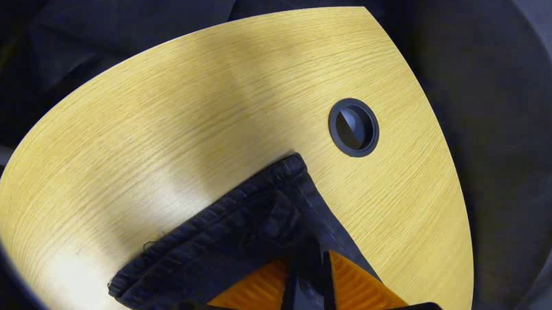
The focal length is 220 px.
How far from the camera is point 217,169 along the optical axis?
0.143 meters

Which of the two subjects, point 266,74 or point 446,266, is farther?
point 446,266

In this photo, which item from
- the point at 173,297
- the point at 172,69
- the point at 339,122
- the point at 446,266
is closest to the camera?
the point at 173,297

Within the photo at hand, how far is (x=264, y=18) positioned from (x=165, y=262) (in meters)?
0.236

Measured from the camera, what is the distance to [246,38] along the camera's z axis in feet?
0.534

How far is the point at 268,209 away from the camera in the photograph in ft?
0.472

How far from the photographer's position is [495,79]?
15.1 cm

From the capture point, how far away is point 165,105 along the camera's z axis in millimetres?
134

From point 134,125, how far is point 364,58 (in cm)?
23.1

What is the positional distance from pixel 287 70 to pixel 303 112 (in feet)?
0.144

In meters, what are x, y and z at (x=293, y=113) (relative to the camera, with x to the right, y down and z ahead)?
(0.013, -0.037, 0.169)

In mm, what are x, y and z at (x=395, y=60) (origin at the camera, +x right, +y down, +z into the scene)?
(148, -145, 232)

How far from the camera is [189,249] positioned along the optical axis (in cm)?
12.1

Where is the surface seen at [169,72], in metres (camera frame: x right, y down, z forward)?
(-0.079, -0.067, 0.137)

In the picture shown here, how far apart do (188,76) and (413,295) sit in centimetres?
37.1

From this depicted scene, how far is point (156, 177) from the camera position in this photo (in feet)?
0.417

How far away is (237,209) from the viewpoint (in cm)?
13.8

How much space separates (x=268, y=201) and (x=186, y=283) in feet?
0.291

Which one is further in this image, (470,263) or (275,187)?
(470,263)

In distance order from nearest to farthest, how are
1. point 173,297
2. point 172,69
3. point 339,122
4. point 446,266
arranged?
point 173,297 → point 172,69 → point 339,122 → point 446,266

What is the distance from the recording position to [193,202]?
13.3 cm

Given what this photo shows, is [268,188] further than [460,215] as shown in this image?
No

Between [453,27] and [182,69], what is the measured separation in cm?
30.5
